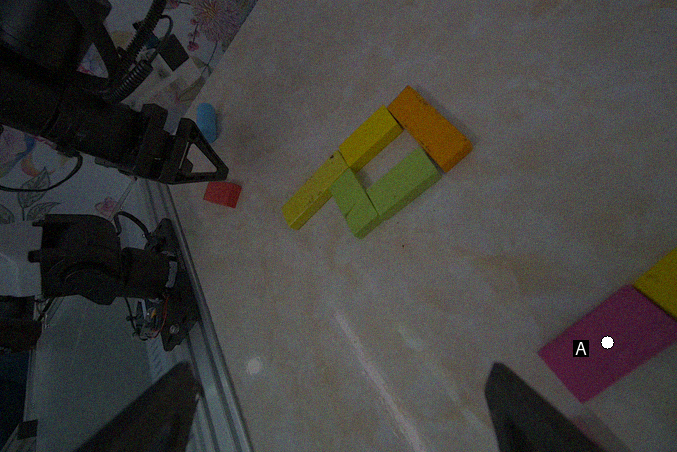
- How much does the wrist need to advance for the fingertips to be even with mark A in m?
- That'd be 0.052 m.
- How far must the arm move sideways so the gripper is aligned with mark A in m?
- Approximately 0.142 m to the right.
